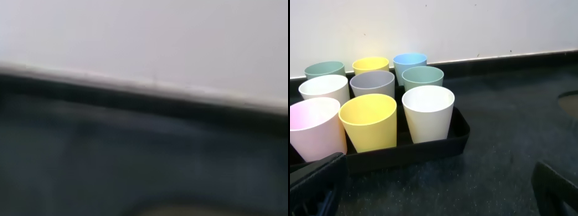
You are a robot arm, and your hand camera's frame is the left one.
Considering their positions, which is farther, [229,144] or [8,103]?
[8,103]

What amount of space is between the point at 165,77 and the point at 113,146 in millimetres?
119

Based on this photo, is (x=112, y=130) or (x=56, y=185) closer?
(x=56, y=185)

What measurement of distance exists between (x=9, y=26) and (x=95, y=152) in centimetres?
21.9

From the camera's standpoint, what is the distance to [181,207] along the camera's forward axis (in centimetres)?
45.0

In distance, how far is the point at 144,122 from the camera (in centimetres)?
57.6

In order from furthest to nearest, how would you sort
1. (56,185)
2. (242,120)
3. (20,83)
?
1. (20,83)
2. (242,120)
3. (56,185)

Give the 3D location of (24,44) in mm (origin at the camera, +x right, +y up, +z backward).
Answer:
(-172, 92, -579)

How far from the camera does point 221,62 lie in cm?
53.0

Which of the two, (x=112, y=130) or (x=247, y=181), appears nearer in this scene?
(x=247, y=181)

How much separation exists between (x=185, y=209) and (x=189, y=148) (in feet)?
0.335

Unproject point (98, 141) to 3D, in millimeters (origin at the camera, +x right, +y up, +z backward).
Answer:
(-60, -43, -539)

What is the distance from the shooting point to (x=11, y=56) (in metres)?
0.595

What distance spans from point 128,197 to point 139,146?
93 millimetres

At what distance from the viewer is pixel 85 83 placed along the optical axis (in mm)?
578

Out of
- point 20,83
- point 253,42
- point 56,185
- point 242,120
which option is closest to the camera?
point 56,185

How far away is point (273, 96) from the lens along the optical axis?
0.539m

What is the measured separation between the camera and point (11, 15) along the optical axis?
0.559 m

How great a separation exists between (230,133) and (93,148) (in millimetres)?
187

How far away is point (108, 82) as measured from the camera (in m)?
0.577

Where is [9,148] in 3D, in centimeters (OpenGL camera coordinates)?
(-17.2, -5.1, -52.1)

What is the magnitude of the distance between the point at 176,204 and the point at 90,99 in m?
0.211

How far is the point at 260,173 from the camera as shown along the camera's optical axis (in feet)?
1.621
